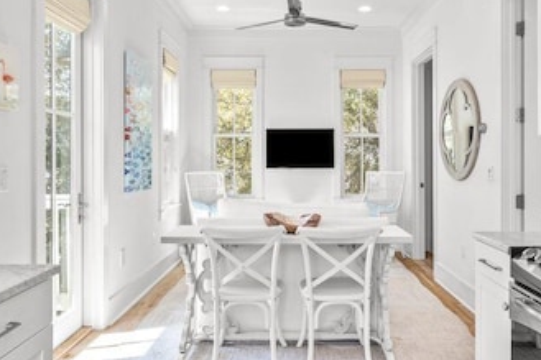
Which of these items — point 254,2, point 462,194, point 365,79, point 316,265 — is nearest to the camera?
point 316,265

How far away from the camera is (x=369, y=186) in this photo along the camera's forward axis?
6.20 metres

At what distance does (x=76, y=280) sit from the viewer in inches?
139

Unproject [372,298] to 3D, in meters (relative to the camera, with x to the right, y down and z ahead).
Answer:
(0.64, 0.74, 3.16)

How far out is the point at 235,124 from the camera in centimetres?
672

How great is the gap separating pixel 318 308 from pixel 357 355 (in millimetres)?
423

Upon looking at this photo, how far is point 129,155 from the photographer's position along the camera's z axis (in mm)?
4106

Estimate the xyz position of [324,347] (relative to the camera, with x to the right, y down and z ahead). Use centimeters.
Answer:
(35, 106, 322)

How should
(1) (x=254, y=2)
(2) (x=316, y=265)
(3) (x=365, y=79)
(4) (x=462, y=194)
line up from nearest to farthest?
(2) (x=316, y=265), (4) (x=462, y=194), (1) (x=254, y=2), (3) (x=365, y=79)

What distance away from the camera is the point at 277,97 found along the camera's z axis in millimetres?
6587

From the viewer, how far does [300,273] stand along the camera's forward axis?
3241 millimetres

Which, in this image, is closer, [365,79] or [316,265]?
[316,265]

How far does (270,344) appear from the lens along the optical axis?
121 inches

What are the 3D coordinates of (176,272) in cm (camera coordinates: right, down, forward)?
(-97, 96, 540)

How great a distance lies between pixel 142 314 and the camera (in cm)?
393

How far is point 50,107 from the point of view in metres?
3.19

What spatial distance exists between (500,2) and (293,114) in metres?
3.42

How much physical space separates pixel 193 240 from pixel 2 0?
1.54 metres

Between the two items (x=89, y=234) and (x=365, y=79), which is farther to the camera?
(x=365, y=79)

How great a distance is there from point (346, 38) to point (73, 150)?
4.15 m

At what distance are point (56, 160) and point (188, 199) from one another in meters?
3.17

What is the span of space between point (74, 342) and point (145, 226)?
4.49 feet

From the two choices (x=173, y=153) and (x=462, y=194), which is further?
(x=173, y=153)
